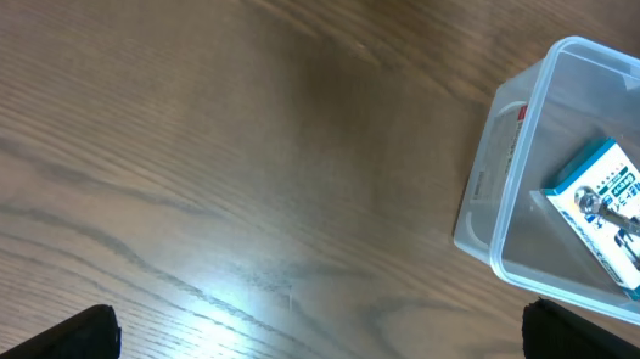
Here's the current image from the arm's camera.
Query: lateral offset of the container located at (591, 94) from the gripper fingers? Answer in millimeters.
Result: 242 mm right
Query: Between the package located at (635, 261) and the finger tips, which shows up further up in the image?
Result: the package located at (635, 261)
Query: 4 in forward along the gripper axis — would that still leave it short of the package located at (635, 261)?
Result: yep
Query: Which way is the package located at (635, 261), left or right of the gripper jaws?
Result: right
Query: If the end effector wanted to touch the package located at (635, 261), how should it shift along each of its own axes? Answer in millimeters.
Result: 279 mm right, 153 mm down, 222 mm forward
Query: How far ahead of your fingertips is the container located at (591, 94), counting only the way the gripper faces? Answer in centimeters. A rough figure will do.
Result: about 30 cm
